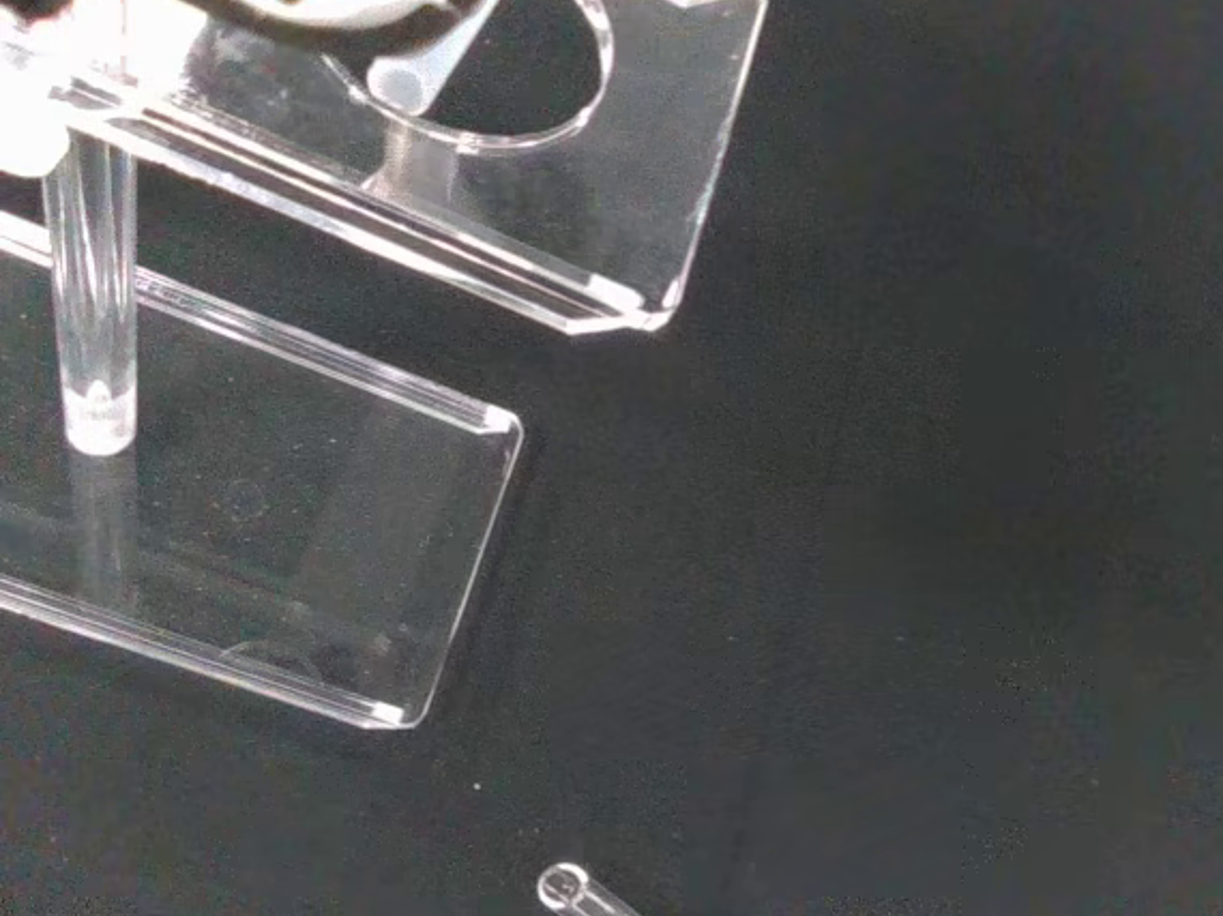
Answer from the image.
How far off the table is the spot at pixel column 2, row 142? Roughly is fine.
It's 6 in up.
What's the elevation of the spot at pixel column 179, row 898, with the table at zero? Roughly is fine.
Its height is 0 in.
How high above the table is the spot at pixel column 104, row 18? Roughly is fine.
Its height is 7 in.
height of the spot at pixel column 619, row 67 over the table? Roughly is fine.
Its height is 7 in.
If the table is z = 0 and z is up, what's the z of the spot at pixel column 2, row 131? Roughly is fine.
Its height is 6 in.
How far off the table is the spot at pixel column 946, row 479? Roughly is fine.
Its height is 0 in.
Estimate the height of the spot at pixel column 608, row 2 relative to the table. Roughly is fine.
It's 7 in up.
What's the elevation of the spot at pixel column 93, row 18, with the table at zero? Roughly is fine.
It's 7 in up.
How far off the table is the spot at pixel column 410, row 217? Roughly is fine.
Its height is 7 in.
